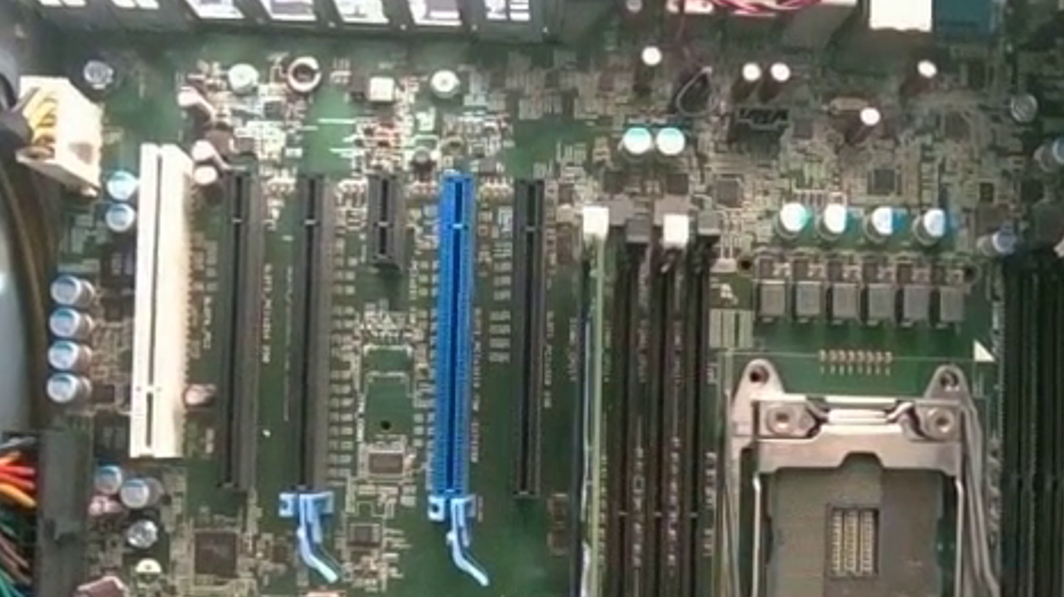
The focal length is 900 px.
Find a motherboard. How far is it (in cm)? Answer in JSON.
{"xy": [536, 396], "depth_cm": 25.9}
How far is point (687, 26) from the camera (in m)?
0.26
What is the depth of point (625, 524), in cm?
26.0
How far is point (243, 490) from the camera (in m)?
0.26
